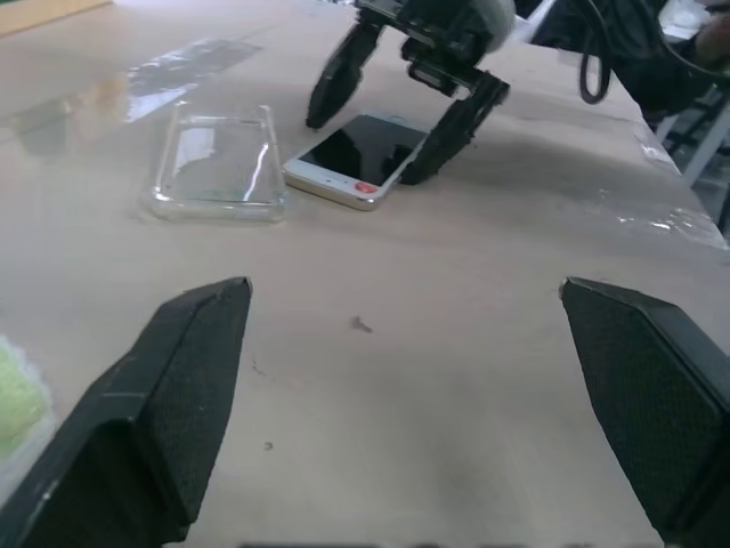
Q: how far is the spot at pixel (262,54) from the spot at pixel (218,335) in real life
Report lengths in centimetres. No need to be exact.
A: Looks like 36 centimetres.
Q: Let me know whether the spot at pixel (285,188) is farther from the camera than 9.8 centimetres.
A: Yes
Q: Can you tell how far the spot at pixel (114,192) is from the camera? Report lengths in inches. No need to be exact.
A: Approximately 8 inches.
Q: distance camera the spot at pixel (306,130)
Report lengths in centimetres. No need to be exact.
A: Roughly 27 centimetres from the viewpoint.
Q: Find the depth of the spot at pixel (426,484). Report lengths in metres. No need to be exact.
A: Maybe 0.12 metres.
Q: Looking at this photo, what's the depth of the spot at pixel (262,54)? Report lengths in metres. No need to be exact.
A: The camera is 0.38 metres from the spot at pixel (262,54).
